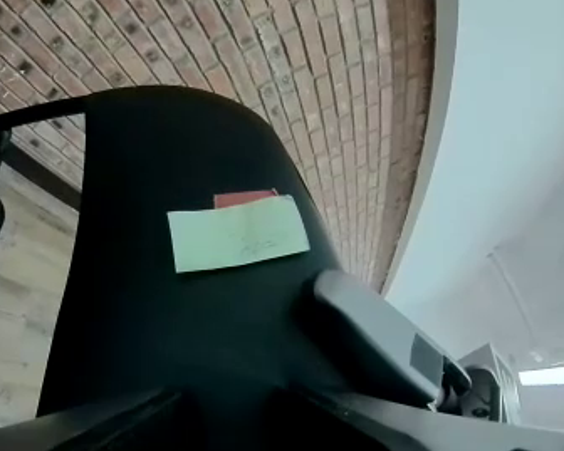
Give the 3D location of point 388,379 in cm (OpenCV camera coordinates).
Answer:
(4.5, 6.0, 8.9)

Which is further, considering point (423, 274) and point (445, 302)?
point (445, 302)

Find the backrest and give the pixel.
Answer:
(185, 227)

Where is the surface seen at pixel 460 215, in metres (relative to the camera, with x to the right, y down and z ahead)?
(1.131, -0.091, 1.503)

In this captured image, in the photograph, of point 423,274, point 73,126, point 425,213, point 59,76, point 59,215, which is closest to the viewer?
point 59,76

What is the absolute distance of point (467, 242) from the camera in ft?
6.385

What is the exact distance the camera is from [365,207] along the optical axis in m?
1.401

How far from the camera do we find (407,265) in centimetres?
192.5

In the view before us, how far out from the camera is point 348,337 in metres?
0.094

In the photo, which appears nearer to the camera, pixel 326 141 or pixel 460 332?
pixel 326 141

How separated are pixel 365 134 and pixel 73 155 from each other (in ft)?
3.443

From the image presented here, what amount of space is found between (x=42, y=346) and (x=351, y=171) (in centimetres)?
130.6

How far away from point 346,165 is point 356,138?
134 mm

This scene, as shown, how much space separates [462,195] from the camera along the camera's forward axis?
1301 millimetres

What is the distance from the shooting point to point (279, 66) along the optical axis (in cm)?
69.5

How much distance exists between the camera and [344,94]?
0.833m

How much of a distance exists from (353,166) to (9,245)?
128.9cm

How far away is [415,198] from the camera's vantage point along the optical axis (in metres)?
1.323
